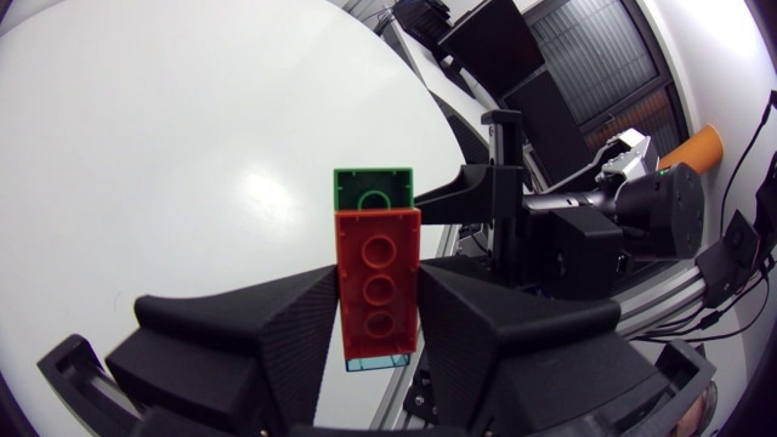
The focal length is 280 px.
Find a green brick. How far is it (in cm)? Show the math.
Location: (370, 188)
Edges: (335, 189), (412, 189)
Size in pixels = 412 − 335 = 77 px
Actual size ≈ 3.0 cm
Depth = focal length × actual size ÷ size in pixels = 280 × 3.0 ÷ 77 = 10.9 cm
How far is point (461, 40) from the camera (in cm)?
109.0
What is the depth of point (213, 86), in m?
0.33
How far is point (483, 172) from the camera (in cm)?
14.5
